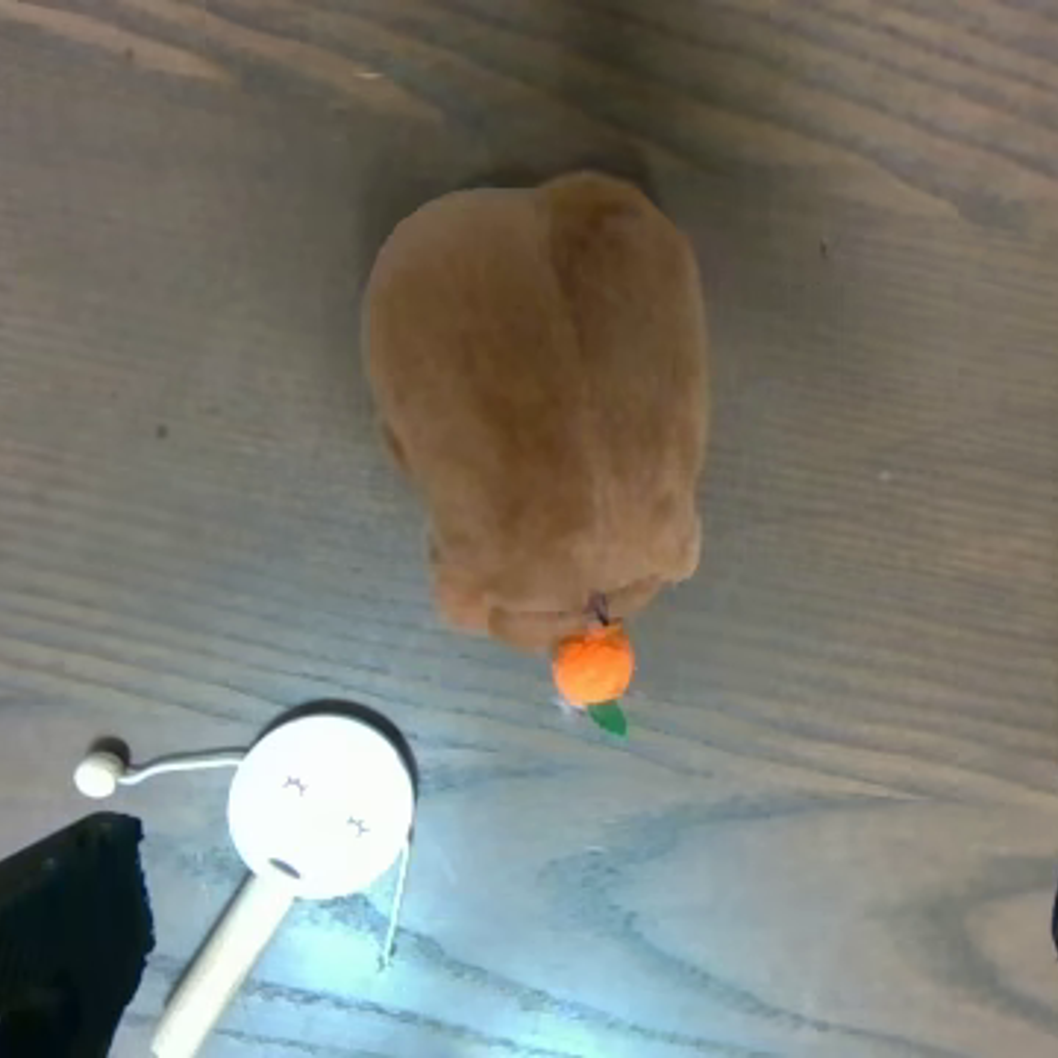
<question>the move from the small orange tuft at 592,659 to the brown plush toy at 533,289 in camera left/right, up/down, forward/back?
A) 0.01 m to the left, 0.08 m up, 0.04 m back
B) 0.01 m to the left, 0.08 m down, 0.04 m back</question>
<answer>A) 0.01 m to the left, 0.08 m up, 0.04 m back</answer>
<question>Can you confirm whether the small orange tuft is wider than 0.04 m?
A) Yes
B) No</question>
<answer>B) No</answer>
